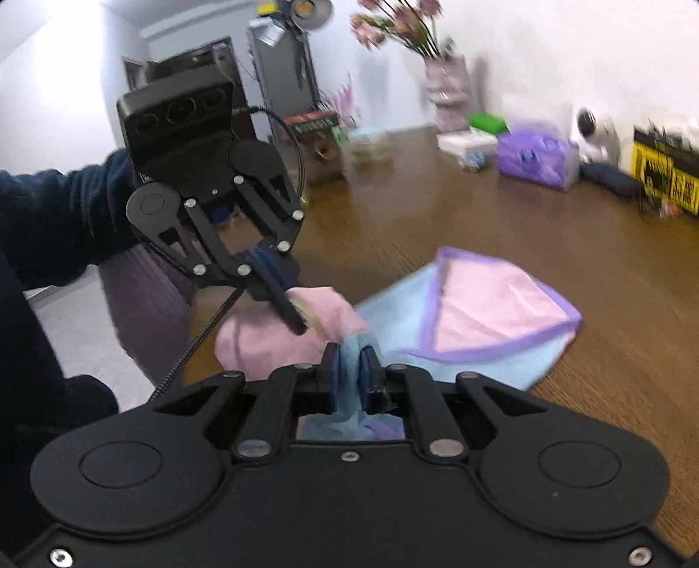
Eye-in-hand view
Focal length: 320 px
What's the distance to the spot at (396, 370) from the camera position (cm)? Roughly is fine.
10 cm
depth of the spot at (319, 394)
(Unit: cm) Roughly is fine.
9 cm
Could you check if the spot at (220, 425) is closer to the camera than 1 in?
no
